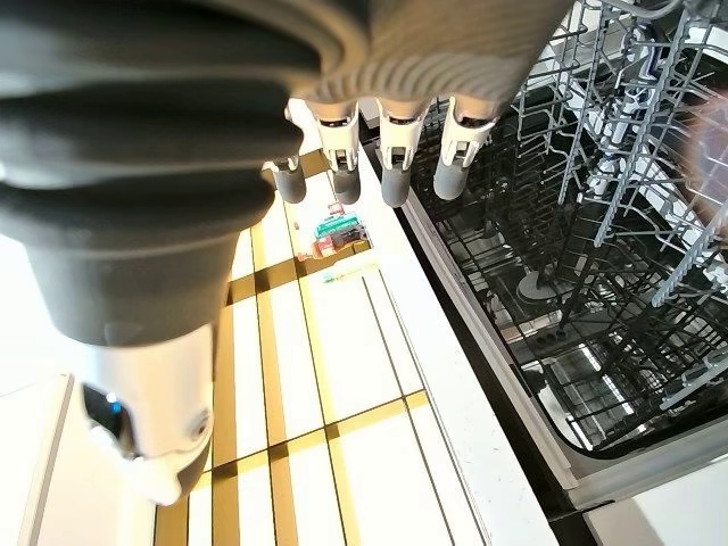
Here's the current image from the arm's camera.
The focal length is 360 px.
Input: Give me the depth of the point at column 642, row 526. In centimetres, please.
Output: 20.1 centimetres
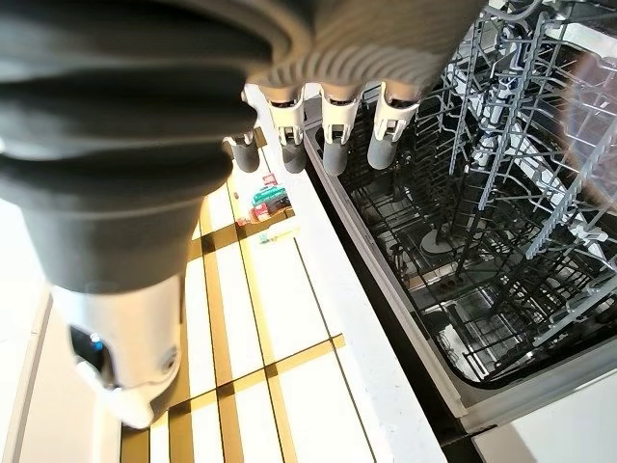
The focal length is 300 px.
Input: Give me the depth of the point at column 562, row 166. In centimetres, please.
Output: 30.9 centimetres
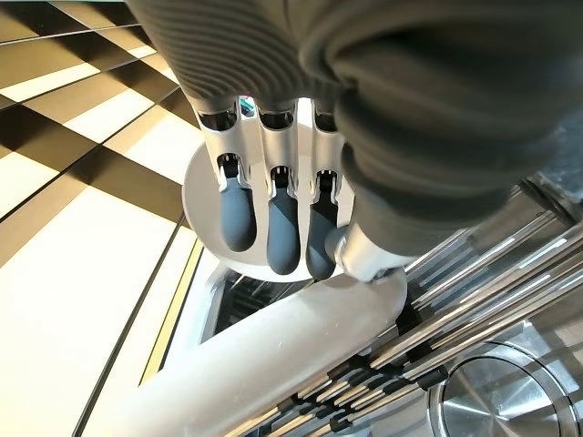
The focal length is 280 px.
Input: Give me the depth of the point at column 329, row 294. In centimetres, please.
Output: 13.6 centimetres
